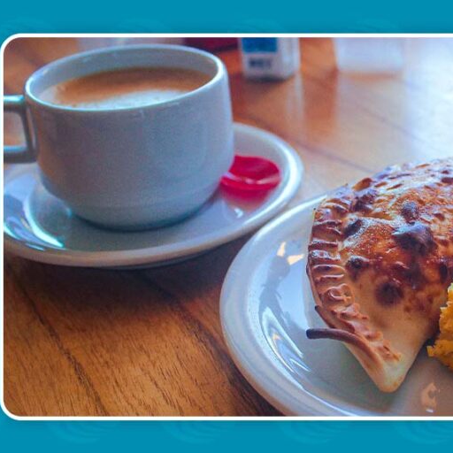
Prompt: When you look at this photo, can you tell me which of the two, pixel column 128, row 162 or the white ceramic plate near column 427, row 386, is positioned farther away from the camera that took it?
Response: pixel column 128, row 162

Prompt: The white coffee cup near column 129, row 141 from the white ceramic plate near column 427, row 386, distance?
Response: 153 millimetres

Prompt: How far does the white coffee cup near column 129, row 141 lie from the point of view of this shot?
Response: 398 millimetres

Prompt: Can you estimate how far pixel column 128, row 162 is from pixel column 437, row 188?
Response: 123 millimetres

